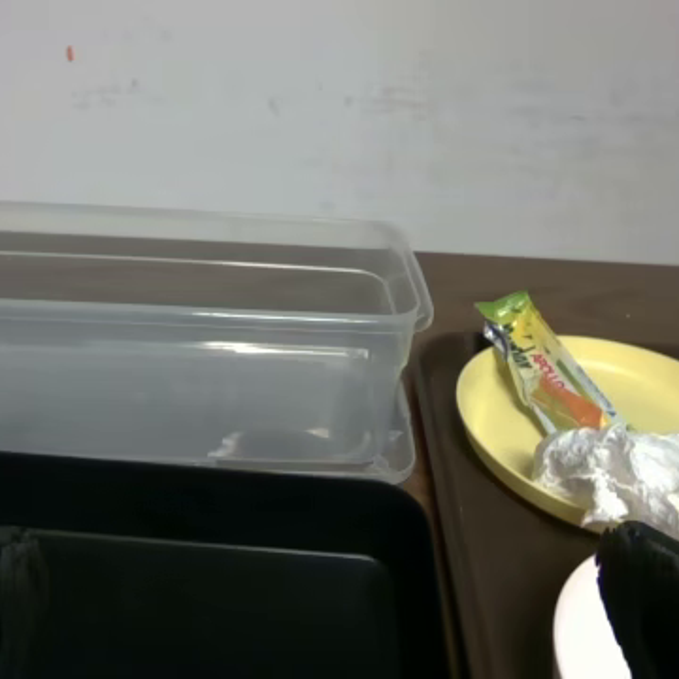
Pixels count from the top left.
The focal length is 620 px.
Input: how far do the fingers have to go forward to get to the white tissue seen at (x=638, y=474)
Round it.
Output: roughly 15 cm
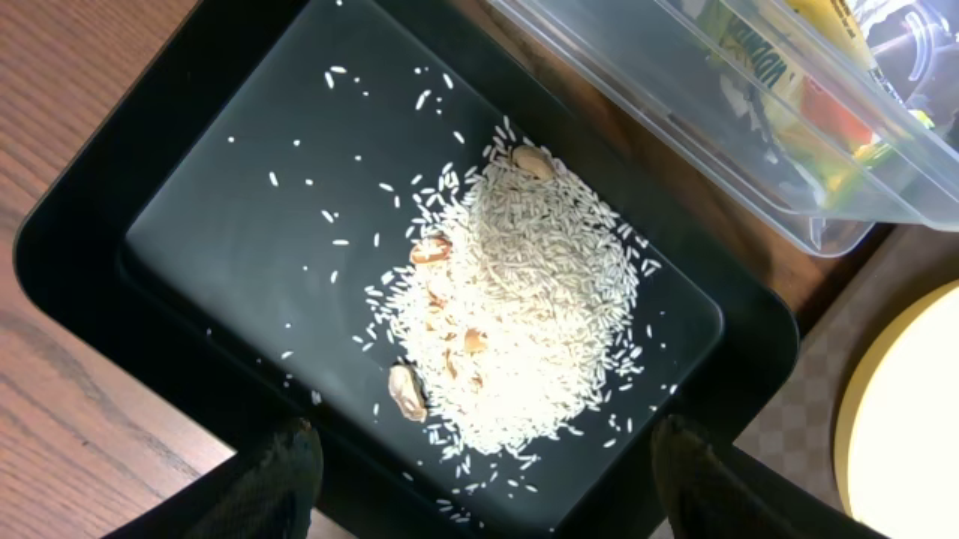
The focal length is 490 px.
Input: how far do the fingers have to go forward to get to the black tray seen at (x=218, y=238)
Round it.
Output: roughly 13 cm
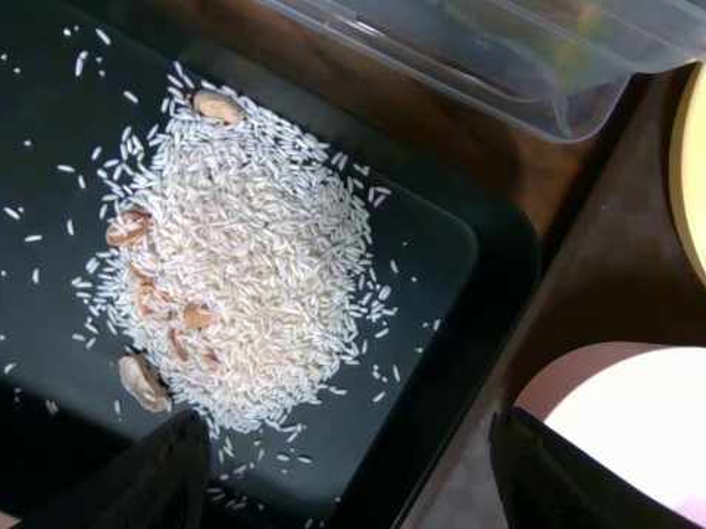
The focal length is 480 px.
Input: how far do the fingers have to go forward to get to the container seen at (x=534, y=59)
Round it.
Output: roughly 13 cm
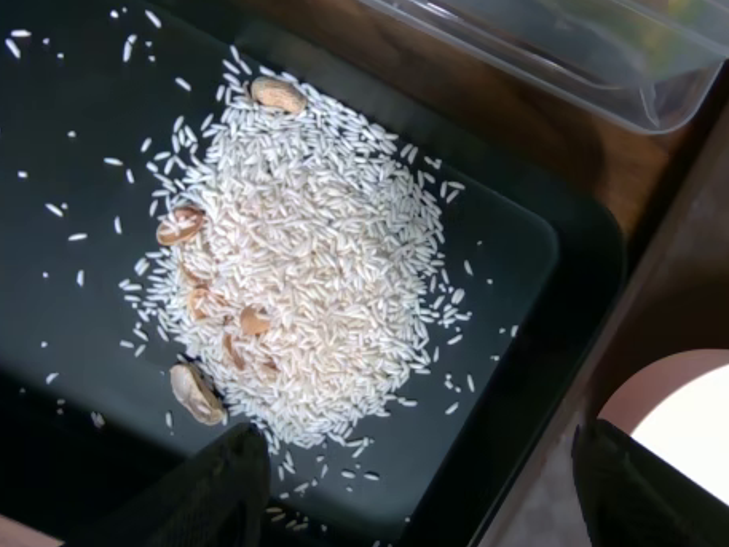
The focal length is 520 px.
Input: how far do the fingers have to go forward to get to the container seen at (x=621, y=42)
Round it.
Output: roughly 13 cm
